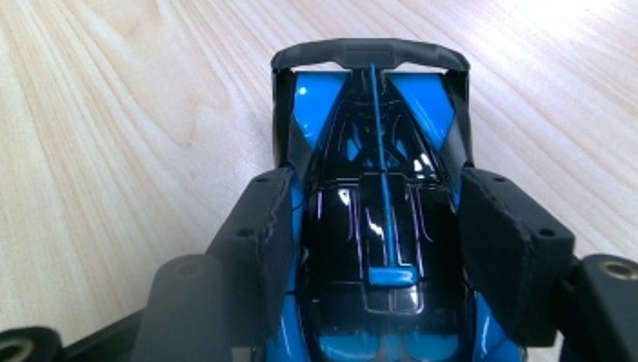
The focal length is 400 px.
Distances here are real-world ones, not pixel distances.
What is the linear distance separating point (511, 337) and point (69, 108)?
185 mm

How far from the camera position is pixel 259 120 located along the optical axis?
16.5 cm

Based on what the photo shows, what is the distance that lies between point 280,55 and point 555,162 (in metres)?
0.112

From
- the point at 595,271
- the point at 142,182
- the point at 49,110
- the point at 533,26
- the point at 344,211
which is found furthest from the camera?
the point at 533,26

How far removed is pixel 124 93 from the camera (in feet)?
0.580

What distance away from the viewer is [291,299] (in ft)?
0.281

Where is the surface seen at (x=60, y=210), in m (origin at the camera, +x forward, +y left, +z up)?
(0.146, 0.092, -0.010)

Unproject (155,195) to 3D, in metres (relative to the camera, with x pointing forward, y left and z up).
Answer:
(0.147, 0.059, -0.005)

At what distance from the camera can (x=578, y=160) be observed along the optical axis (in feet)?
0.489

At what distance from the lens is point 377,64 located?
125mm

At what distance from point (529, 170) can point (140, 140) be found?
15.4 centimetres

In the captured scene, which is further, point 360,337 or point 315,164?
point 315,164

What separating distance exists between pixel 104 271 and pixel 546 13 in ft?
0.772

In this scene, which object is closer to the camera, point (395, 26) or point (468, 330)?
point (468, 330)

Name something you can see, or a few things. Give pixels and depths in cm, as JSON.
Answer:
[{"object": "toy car", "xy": [375, 257], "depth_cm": 8.3}]

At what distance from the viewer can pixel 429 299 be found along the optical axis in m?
0.080

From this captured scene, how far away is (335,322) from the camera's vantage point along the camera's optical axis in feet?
0.265

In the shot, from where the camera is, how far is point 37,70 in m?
0.187
